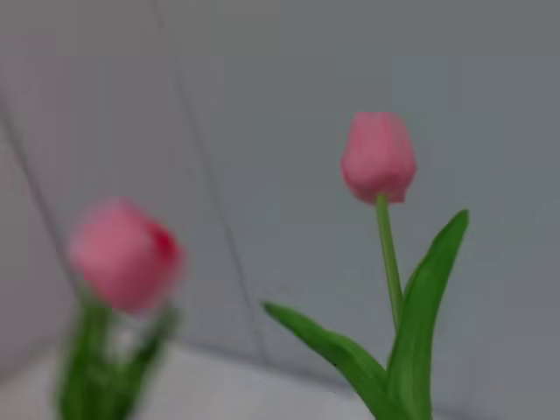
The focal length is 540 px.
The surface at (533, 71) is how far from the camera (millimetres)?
The depth is 361 mm.
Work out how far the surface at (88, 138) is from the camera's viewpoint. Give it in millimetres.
Approximately 701 mm.
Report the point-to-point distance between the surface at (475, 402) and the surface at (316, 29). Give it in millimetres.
361 mm
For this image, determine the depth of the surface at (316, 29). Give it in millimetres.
439 mm from the camera.
